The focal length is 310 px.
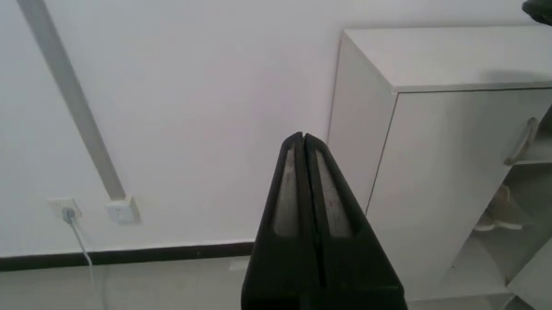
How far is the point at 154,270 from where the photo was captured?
39.61 inches

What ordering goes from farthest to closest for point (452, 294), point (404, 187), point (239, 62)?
point (452, 294) → point (239, 62) → point (404, 187)

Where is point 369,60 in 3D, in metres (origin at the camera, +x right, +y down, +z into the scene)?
(0.151, -0.152, 0.486)

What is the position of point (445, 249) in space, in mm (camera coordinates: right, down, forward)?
(385, 216, 679)

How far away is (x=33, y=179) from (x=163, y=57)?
50.6cm

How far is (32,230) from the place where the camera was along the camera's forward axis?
901mm

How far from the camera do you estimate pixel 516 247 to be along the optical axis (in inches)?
32.32

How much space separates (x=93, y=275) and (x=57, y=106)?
602mm

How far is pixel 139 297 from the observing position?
0.949 metres

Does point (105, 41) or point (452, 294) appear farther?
point (452, 294)

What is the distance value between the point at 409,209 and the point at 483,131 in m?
0.186

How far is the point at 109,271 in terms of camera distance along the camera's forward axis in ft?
3.279

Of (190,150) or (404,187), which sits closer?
(404,187)

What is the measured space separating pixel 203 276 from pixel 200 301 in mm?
79

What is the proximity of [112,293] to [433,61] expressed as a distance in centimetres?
108.0

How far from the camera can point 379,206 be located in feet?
1.782

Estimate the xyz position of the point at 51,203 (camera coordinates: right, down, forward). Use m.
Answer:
(-0.627, 0.136, 0.841)

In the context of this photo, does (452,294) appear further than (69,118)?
Yes

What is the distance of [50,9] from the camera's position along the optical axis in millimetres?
579

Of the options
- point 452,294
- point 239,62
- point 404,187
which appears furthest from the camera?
point 452,294

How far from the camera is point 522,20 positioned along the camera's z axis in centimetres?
67.9

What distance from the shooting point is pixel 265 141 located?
788mm

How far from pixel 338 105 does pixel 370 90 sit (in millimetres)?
191
